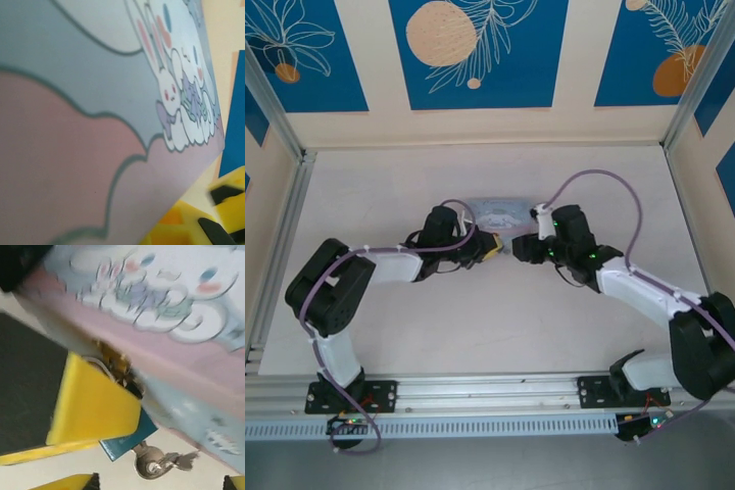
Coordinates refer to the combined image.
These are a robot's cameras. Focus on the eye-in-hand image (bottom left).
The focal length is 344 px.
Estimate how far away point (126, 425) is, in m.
0.144
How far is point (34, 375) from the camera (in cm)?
12.7
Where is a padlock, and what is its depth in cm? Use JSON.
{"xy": [126, 444], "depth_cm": 14.8}
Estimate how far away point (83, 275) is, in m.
0.167
